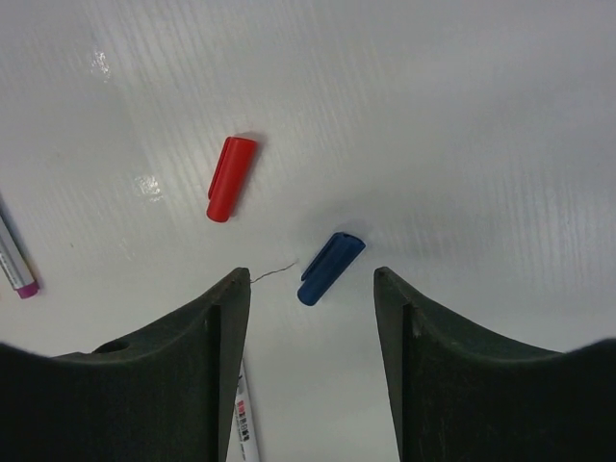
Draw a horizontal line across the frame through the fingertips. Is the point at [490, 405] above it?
No.
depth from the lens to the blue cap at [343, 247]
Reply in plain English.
Maybe 0.171m.
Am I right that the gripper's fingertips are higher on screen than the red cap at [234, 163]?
No.
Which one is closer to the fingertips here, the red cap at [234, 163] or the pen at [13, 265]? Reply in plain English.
That's the red cap.
